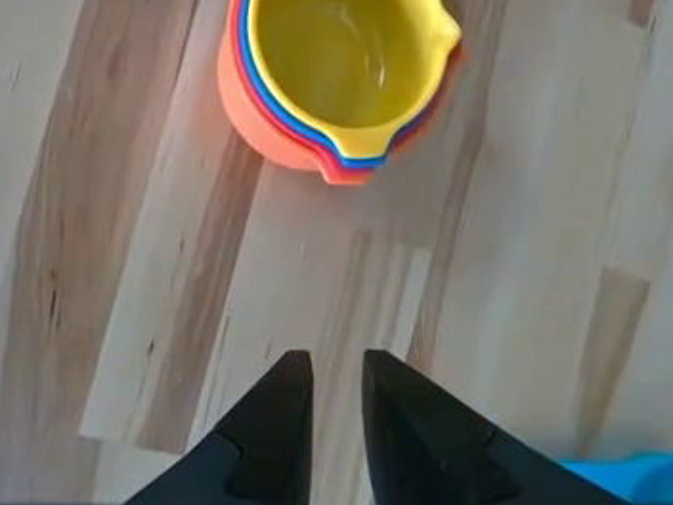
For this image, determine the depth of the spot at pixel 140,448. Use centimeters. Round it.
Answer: 25
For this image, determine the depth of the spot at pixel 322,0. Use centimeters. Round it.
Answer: 24
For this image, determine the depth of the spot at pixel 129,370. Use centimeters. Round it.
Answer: 25
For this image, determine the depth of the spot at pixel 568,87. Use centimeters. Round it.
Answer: 32
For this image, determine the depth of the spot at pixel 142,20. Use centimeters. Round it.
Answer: 25
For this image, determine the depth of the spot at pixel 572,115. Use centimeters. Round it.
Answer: 32
